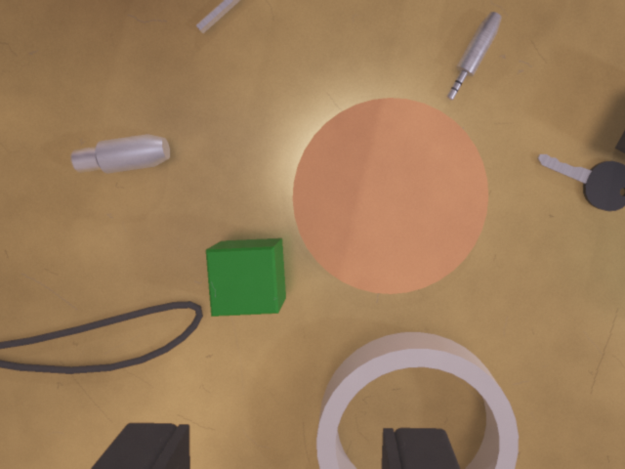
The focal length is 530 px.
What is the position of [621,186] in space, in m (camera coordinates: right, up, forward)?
(0.146, 0.023, 0.239)

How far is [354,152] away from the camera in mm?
245

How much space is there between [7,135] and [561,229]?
0.881ft

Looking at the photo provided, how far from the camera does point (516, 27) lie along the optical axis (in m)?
0.24

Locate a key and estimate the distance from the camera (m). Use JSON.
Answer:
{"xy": [599, 182], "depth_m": 0.239}

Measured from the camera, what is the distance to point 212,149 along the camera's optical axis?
9.99 inches

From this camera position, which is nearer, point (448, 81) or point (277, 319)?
point (448, 81)

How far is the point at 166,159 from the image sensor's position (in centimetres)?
24.8

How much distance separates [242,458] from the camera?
0.27m

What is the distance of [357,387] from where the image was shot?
0.24 meters

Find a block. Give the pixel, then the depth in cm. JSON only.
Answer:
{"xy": [246, 277], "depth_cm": 23.0}

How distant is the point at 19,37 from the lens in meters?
0.25

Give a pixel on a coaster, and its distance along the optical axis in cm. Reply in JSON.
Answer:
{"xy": [390, 195], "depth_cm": 24.6}

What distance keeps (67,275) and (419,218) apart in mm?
174

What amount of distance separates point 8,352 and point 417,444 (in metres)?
0.24

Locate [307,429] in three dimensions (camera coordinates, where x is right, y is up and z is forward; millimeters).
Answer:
(-3, -99, 268)

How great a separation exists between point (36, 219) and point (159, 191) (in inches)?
2.44

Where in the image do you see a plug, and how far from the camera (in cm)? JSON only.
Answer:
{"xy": [122, 154], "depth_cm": 24.2}

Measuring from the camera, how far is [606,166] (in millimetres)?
238
